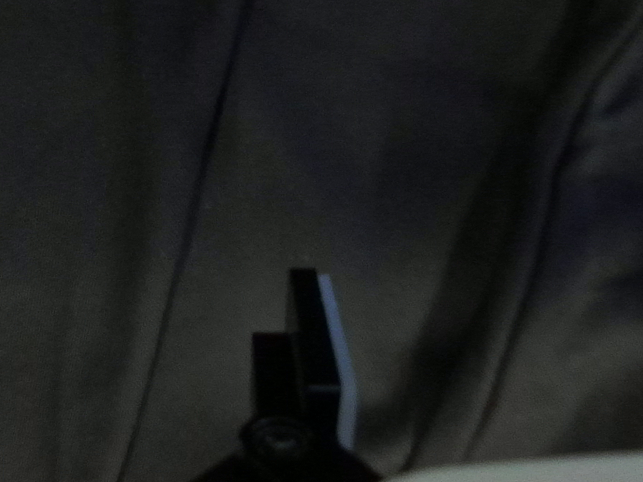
[INFO] Euclidean the surface at (88,146)–the surface at (207,309): 53mm
[INFO] the surface at (117,188) distance from viewpoint: 191mm
[INFO] the surface at (401,264) z-depth: 199mm
[INFO] measured distance the surface at (117,188) to the surface at (279,144): 43mm
[INFO] the surface at (368,307) z-depth: 201mm
